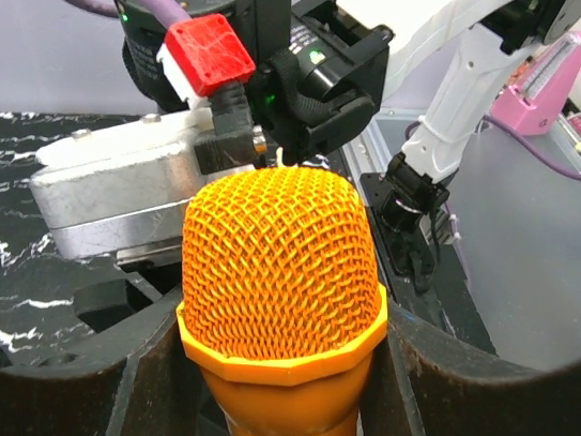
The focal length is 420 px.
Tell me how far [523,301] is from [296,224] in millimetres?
662

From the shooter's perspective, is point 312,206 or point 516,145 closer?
point 312,206

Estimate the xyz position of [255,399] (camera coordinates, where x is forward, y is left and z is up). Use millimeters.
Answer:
(86, 7, -38)

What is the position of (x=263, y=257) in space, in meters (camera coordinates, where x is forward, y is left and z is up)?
(0.082, 0.005, -0.008)

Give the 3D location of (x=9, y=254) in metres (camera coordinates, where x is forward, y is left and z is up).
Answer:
(0.522, 0.358, -0.046)

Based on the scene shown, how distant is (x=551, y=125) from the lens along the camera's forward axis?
0.943 meters

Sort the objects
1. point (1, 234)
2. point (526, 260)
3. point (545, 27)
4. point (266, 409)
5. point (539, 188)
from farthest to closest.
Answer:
point (539, 188) → point (526, 260) → point (1, 234) → point (545, 27) → point (266, 409)

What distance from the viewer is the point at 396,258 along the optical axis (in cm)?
63.1

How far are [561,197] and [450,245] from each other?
1.010 feet

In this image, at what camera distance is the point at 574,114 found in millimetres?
2329

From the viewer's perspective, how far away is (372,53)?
240mm

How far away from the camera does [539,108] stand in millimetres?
854

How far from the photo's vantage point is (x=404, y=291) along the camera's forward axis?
60.5 centimetres

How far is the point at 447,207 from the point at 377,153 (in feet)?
0.521

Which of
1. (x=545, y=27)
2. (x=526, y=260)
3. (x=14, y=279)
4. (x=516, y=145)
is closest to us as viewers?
(x=545, y=27)

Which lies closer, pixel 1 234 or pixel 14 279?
pixel 14 279

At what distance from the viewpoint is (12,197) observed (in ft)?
1.881

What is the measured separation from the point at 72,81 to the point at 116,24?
5.19 inches

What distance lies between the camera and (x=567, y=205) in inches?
31.39

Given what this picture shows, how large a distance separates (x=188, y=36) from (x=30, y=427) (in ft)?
0.467

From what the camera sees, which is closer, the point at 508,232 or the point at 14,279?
the point at 14,279

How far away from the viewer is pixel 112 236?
0.148m

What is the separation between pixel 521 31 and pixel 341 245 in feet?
1.252
